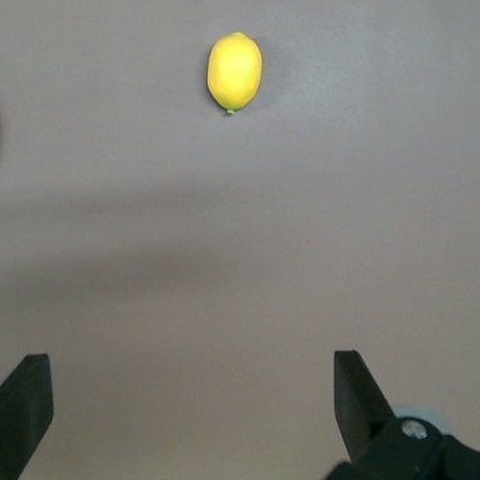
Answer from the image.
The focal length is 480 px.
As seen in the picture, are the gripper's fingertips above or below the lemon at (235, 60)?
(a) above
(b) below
b
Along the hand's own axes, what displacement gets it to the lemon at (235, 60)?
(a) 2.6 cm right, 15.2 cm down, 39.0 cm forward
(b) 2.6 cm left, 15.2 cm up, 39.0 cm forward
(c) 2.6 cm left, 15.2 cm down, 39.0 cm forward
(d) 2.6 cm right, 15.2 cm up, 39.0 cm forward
d
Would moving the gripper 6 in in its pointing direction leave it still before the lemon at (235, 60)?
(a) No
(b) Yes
b
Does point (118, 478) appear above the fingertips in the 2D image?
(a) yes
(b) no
b
